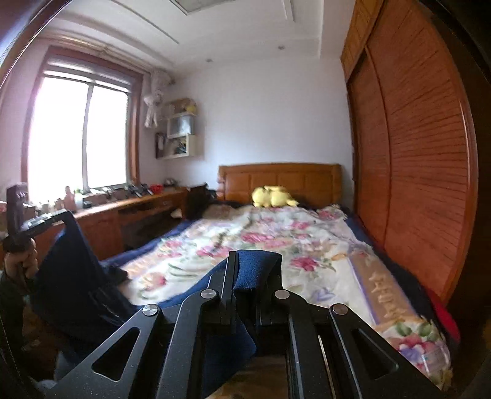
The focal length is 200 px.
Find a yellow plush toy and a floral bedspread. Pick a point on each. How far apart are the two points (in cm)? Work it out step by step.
Yellow plush toy: at (268, 195), depth ≈ 174.5 cm
Floral bedspread: at (330, 268), depth ≈ 68.9 cm
Difference in the image plane ≈ 36.5 cm
Depth difference = 174.5 - 68.9 = 105.6 cm
Total distance = √(difference in the image plane² + depth difference²) = √(36.5² + 105.6²) = 111.7 cm
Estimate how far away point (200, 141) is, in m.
2.099
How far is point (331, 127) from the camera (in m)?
1.674
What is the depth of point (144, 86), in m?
1.665
